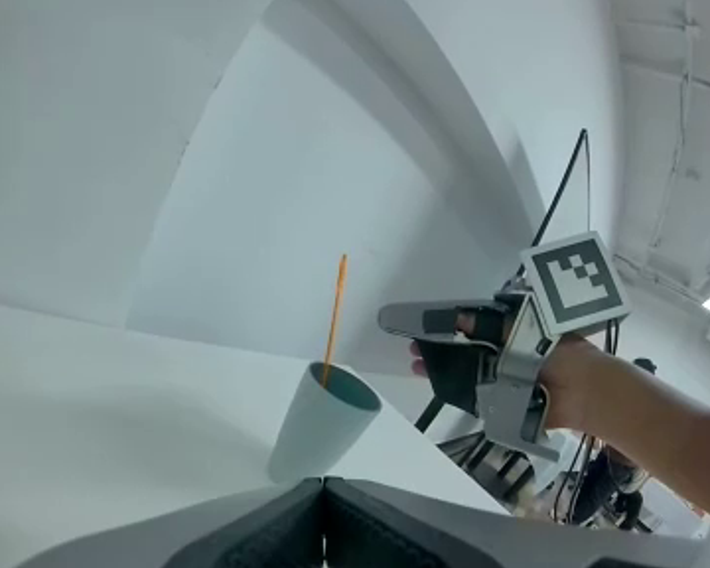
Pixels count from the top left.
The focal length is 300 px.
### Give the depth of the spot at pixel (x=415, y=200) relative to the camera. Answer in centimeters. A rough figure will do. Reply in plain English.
About 90 centimetres from the camera.

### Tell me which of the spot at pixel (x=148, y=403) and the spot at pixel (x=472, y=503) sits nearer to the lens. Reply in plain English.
The spot at pixel (x=148, y=403) is closest.

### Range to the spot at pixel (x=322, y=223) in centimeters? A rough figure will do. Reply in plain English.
It's 72 centimetres away.

